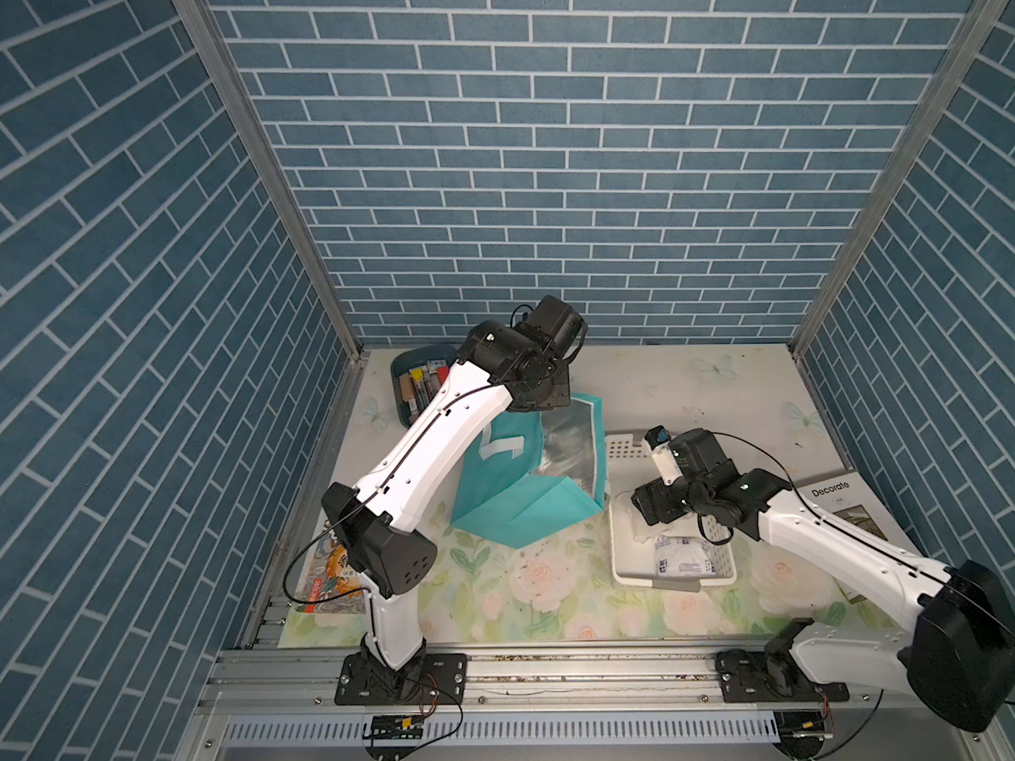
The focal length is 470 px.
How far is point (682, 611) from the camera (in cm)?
82.5
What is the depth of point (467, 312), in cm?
118.7
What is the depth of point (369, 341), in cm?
126.2
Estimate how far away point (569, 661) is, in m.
0.785
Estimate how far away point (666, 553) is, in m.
0.867
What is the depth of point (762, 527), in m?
0.569
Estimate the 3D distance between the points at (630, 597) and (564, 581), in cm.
12.0
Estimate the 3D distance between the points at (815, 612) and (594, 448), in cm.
48.5
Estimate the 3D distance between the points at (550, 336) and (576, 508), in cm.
32.5
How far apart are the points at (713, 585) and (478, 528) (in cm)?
42.9
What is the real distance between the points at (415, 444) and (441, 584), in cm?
49.0
